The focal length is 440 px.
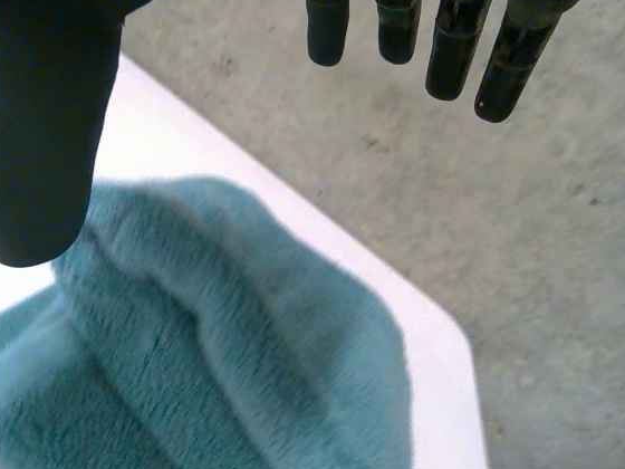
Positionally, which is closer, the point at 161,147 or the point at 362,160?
the point at 161,147

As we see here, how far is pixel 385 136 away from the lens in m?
0.51

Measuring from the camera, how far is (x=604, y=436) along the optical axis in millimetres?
566

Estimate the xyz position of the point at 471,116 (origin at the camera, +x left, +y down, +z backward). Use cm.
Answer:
(-17.7, -13.1, -48.4)

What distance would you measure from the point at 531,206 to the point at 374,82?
0.748 ft

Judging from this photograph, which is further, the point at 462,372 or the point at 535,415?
the point at 535,415

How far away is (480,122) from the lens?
0.48 meters

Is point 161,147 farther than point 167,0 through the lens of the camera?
No

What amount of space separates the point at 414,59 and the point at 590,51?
0.17 m

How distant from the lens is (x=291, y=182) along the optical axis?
562mm

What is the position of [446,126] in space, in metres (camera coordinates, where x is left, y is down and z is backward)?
(-0.152, -0.122, -0.494)

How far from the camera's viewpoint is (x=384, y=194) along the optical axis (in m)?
0.54

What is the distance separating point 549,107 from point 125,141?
0.43 metres

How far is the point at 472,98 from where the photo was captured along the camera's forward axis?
1.566ft

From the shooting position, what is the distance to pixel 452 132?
0.49m

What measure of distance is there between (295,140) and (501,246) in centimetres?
27.9

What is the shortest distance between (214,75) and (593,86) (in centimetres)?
42.4

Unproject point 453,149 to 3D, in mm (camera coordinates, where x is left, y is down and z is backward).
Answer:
(-161, -98, -500)

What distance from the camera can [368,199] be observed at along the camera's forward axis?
0.54m

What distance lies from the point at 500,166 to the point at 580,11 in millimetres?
169

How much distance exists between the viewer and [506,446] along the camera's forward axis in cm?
60.7
